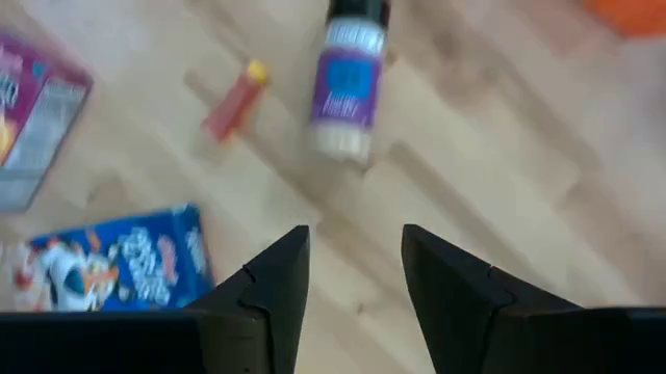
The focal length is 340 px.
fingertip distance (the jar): 14.0 cm
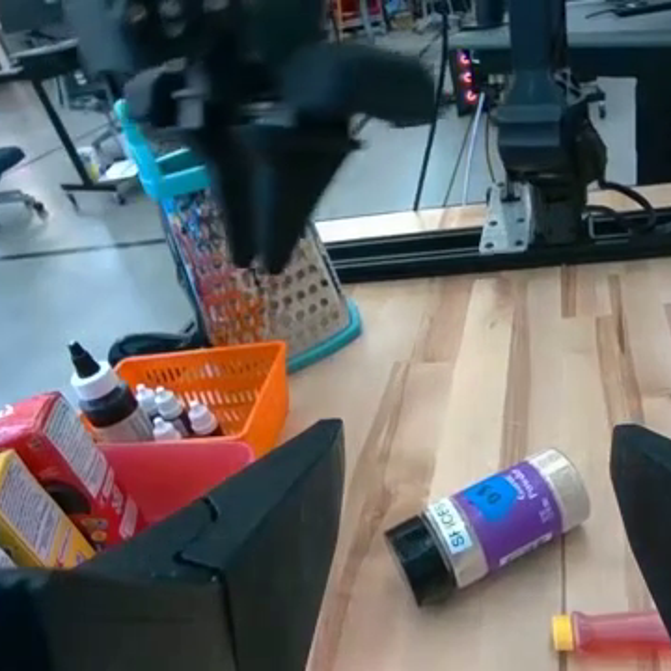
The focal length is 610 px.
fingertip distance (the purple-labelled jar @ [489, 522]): 22.8 cm
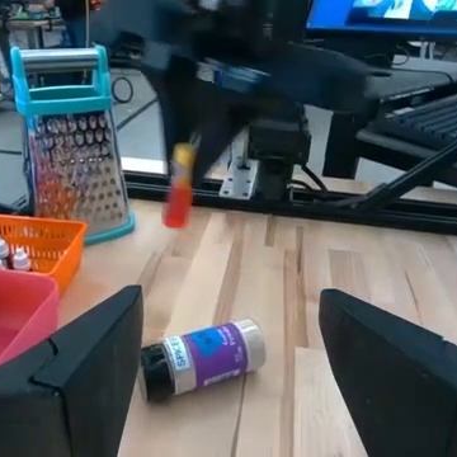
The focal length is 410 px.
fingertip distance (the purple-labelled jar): 24.8 cm
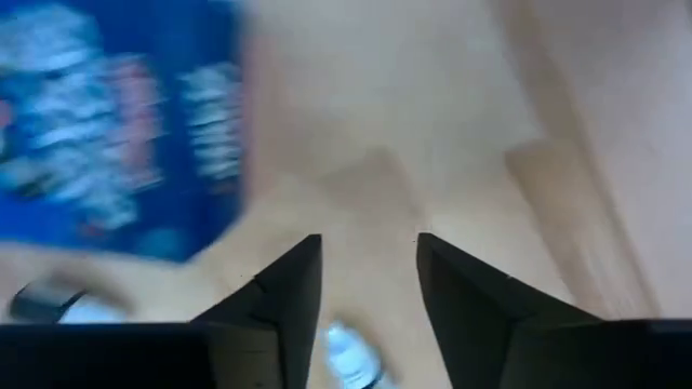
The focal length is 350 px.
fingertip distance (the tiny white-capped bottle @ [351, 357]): 6.6 cm
